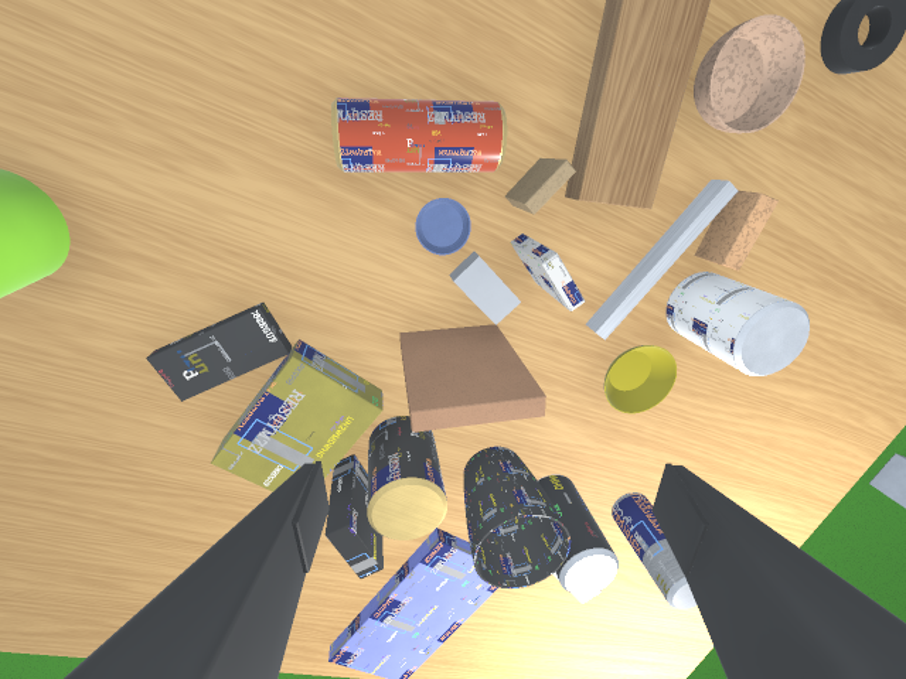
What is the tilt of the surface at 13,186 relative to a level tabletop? 87°.
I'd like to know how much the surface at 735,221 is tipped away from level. 90°.
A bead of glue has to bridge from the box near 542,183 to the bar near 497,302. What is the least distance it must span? 0.06 m.
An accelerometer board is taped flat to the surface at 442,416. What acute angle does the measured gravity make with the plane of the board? 89°.
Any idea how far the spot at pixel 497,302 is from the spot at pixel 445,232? 0.08 m.
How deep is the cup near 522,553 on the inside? 0.11 m.
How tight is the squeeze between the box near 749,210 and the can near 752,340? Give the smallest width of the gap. 0.01 m.
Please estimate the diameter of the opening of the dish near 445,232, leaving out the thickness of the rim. 0.05 m.
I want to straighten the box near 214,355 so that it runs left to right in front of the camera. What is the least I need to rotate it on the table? 22°.
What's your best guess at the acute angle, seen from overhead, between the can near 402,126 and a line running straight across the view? 0°.
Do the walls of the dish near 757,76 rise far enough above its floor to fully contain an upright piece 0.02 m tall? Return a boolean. True
